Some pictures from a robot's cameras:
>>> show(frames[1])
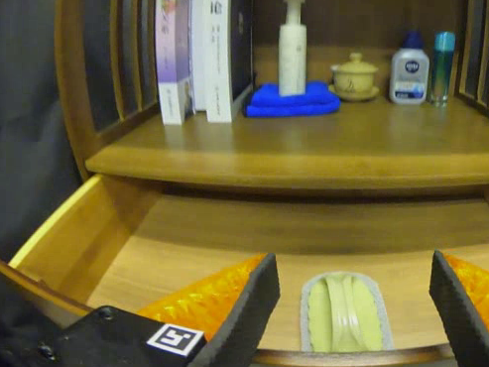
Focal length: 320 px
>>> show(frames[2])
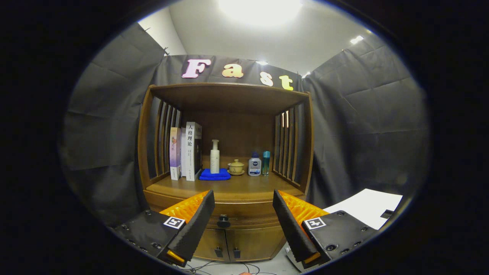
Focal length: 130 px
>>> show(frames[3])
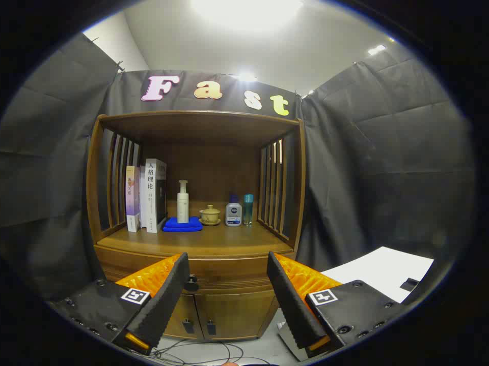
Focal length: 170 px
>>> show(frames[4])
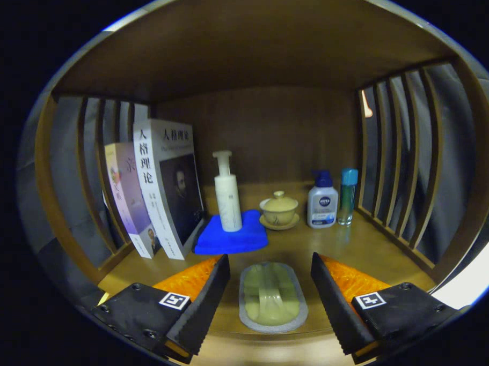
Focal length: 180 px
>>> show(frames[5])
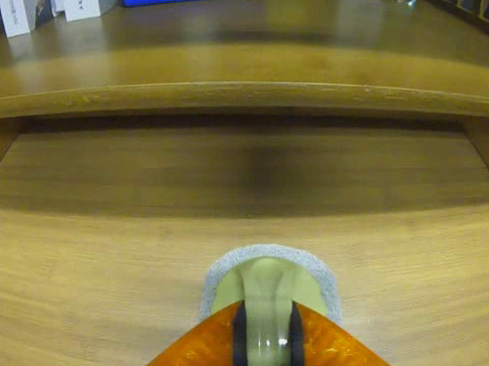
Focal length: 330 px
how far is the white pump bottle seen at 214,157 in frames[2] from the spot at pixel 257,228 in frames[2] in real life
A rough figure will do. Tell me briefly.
About 390 mm apart.
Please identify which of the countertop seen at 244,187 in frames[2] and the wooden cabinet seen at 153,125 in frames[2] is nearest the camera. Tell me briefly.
The countertop is in front.
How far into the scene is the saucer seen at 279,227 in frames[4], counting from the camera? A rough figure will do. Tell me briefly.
Roughly 336 mm from the viewpoint.
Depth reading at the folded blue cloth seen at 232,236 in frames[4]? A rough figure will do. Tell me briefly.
Depth: 312 mm.
